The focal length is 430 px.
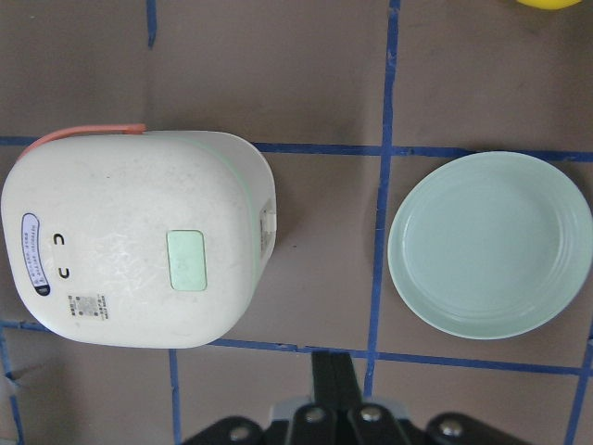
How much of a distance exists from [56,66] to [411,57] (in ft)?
1.226

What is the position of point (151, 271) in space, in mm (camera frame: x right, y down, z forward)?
(-107, 36, 304)

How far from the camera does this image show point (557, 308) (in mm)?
444

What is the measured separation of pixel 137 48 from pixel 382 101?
25.9 centimetres

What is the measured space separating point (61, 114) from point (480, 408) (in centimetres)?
58.8

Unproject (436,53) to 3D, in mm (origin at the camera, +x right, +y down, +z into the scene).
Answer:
(130, -161, 413)

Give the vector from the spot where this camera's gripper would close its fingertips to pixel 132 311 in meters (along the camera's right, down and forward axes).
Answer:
(-0.135, 0.007, 0.155)

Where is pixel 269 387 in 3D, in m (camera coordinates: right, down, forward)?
(-0.041, 0.210, 0.534)

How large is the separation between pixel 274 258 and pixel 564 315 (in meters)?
0.324

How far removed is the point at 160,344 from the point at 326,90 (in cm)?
28.3

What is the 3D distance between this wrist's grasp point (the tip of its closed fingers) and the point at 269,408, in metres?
0.426

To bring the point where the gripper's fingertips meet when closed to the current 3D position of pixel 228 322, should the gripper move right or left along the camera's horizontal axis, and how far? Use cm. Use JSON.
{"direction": "left", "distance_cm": 6.6}

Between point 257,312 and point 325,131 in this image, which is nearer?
point 325,131

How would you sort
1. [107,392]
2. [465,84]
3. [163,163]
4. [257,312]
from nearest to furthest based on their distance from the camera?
[163,163]
[465,84]
[257,312]
[107,392]

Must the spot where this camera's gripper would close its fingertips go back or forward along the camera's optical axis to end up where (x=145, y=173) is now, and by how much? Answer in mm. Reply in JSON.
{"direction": "forward", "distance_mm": 131}

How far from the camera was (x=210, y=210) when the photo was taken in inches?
11.58

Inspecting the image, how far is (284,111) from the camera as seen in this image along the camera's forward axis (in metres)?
0.444

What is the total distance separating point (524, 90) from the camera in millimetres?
412

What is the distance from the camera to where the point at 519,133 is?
423mm

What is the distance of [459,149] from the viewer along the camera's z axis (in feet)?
1.424

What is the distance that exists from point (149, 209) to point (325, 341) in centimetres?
29.4

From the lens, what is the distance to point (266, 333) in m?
0.514

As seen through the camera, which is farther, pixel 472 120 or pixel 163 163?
pixel 472 120

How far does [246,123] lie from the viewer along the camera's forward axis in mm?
452

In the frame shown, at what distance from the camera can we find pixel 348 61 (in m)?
0.425

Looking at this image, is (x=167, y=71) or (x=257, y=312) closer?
(x=167, y=71)

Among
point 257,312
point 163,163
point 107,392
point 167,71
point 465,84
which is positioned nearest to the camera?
point 163,163
